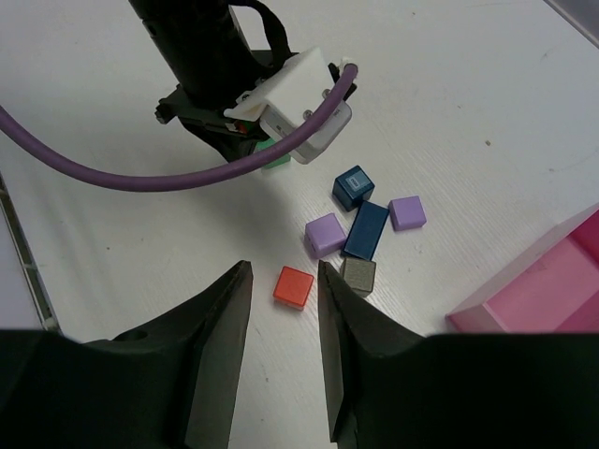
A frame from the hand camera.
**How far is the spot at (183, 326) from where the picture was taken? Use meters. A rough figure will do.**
It's about 0.08 meters away.

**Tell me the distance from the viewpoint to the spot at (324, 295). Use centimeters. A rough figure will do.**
That's 12 centimeters.

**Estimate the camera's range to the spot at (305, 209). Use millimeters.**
The depth is 383 millimeters.

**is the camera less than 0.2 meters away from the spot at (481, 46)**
No

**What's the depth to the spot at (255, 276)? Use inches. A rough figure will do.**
14 inches.

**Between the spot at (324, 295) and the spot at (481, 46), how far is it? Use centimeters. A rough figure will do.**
That's roughly 49 centimeters.

